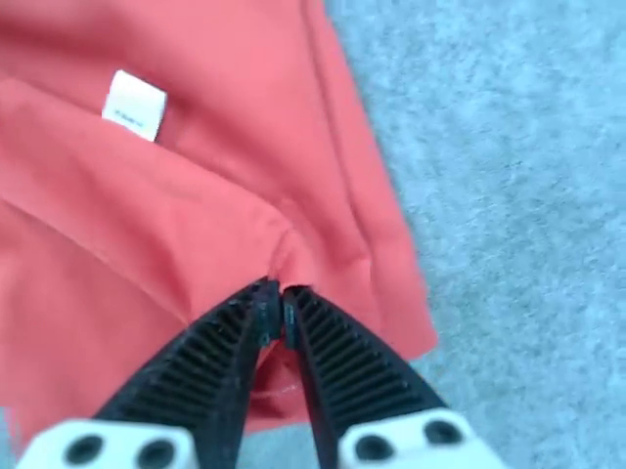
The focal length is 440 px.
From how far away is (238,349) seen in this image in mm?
99

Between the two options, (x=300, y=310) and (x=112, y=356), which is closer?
(x=300, y=310)

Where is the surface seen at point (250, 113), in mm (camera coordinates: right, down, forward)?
(-17, -34, 131)

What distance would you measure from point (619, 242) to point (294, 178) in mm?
135

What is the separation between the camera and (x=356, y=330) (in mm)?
106

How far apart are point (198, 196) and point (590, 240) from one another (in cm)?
15.1

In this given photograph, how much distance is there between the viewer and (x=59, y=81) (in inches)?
5.36

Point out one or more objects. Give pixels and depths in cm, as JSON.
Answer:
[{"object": "white label", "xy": [133, 104], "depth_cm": 13.6}]

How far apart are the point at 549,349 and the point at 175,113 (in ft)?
0.591

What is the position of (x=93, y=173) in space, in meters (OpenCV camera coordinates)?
(-0.065, -0.017, 0.136)

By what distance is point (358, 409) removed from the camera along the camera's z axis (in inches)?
3.32

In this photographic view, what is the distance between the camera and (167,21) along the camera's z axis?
0.124 metres

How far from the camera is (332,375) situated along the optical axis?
0.301ft

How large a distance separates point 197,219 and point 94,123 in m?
0.042

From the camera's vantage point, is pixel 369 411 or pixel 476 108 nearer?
pixel 369 411

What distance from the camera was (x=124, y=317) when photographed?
147mm

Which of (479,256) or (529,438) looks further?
(529,438)

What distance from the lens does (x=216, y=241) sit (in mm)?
139
